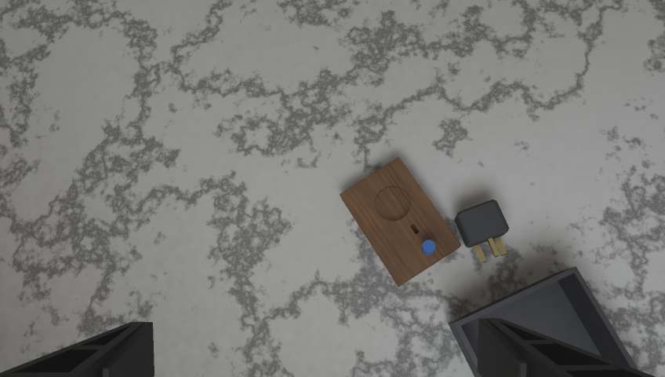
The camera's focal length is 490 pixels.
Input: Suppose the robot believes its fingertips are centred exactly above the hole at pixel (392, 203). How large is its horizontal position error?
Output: 130 mm
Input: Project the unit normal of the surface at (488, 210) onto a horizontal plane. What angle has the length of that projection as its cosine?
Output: 90°
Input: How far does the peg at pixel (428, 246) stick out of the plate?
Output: 17 mm
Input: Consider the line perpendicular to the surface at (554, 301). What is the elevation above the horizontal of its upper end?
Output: 90°
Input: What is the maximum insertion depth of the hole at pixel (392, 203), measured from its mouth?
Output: 5 mm
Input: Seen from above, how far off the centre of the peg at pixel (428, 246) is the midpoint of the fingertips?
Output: 97 mm
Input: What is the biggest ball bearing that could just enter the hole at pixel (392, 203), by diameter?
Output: 38 mm
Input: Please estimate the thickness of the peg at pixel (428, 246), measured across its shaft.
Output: 13 mm
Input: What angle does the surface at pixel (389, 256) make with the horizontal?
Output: 0°
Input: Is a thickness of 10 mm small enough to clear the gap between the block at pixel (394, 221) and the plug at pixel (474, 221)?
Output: Nope
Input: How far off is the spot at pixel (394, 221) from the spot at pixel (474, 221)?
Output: 80 mm
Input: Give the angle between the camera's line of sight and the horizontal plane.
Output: 73°
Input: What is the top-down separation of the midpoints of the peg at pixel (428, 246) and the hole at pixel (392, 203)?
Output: 59 mm
